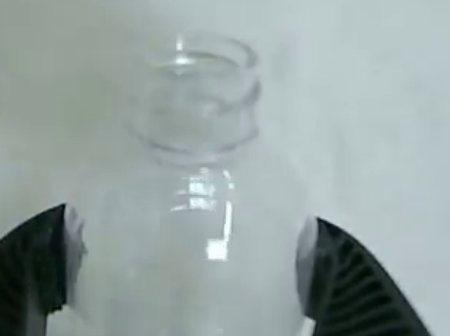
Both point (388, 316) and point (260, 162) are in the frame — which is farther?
point (260, 162)

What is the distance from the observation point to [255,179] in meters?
0.152

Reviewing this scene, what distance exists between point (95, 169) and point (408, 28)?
0.248ft

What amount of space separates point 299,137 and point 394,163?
0.022 m

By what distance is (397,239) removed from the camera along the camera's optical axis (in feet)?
0.524

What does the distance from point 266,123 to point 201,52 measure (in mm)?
22

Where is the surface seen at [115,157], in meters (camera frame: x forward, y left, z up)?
(0.153, 0.026, 0.002)

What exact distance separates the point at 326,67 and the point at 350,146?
0.019 m

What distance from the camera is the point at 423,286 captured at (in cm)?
16.5

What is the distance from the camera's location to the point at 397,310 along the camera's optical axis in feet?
0.358

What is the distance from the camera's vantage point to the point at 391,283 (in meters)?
0.116

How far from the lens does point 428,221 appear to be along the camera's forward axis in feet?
0.518

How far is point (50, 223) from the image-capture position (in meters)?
0.130

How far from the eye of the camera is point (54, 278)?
0.120 metres

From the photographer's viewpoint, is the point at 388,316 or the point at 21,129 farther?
the point at 21,129

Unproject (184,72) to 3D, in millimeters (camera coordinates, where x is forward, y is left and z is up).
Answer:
(147, 9, 22)
